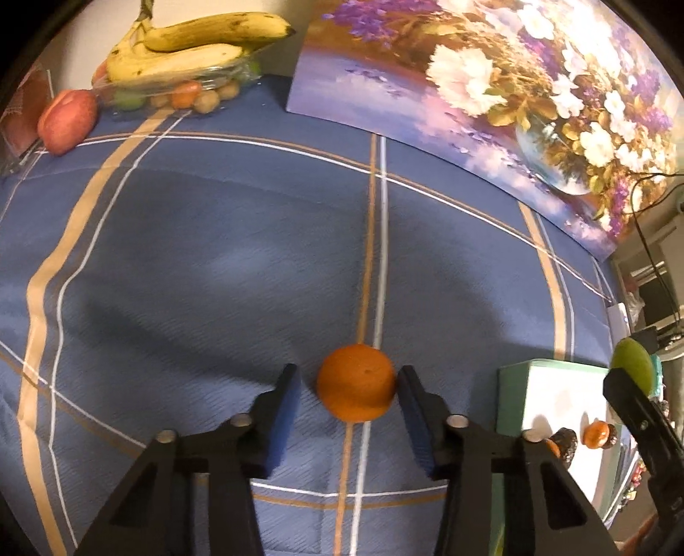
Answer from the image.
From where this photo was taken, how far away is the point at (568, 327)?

20.9cm

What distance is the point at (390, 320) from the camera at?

15.6cm

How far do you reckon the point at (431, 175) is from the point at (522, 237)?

12.3cm

